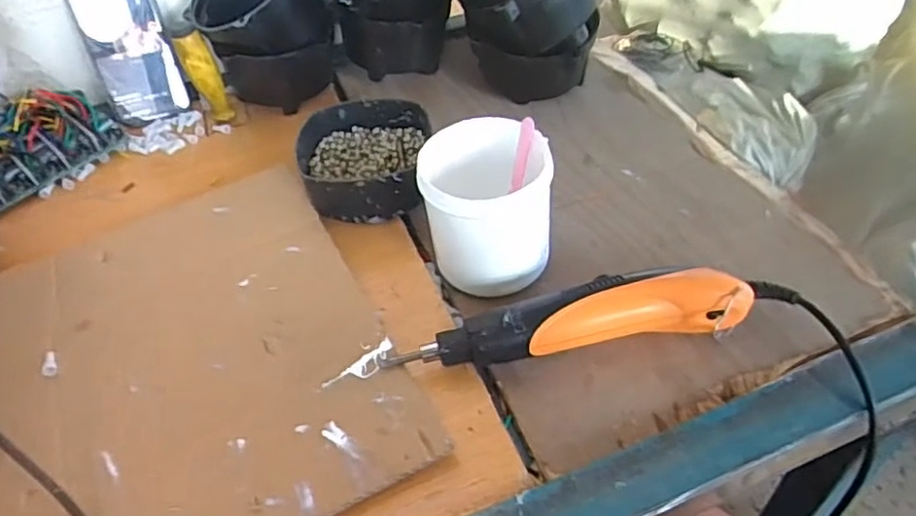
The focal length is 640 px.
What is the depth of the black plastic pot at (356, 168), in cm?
57.9
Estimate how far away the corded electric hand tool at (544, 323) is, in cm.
44.7
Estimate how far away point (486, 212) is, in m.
0.451
